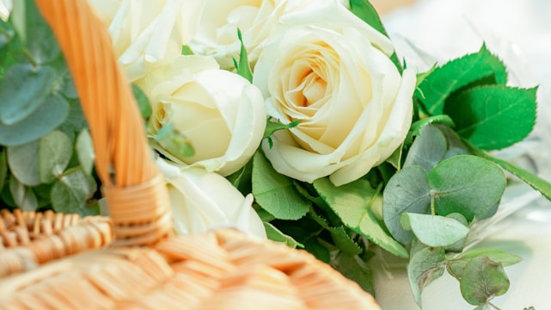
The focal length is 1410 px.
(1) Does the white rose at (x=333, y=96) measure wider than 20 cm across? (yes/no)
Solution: no
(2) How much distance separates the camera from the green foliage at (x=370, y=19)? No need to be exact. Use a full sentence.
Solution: The green foliage at (x=370, y=19) is at a depth of 61 cm.
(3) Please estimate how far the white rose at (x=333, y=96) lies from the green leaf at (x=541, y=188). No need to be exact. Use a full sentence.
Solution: The estimated distance from the green leaf at (x=541, y=188) to the white rose at (x=333, y=96) is 10 cm.
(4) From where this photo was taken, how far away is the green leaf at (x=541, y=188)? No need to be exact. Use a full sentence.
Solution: The z-distance from the camera to the green leaf at (x=541, y=188) is 60 cm.
